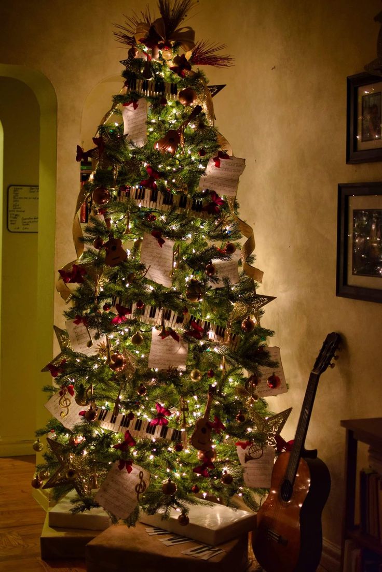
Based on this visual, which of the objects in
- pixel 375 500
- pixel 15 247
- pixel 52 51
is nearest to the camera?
pixel 375 500

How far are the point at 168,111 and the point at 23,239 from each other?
6.92ft

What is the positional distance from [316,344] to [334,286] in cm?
30

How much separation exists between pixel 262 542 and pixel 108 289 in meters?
1.25

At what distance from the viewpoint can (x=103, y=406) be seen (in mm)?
2955

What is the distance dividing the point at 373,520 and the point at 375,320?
0.78 metres

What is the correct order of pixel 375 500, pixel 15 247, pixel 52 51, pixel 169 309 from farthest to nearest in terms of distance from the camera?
pixel 15 247 > pixel 52 51 > pixel 169 309 > pixel 375 500

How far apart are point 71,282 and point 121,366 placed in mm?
410

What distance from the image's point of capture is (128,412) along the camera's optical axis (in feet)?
9.61

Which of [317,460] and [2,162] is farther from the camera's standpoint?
[2,162]

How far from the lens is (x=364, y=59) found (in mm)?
2754

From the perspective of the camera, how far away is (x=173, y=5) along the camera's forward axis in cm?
385

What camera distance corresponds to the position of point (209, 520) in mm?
2893

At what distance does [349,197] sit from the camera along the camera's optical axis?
285 centimetres

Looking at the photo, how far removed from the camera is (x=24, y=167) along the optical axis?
465cm

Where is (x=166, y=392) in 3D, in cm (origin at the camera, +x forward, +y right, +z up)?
(287, -10, -46)

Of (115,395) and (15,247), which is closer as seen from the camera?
(115,395)

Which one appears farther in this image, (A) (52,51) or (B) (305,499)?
(A) (52,51)

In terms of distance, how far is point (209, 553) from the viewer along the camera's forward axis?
2.73 meters

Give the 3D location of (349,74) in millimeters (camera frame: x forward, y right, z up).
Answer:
(2844, 673, 900)

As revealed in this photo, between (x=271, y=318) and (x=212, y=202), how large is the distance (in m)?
0.89

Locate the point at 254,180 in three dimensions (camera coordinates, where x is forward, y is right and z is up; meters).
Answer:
(3.63, 0.35, 0.58)

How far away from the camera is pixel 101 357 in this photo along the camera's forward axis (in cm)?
290
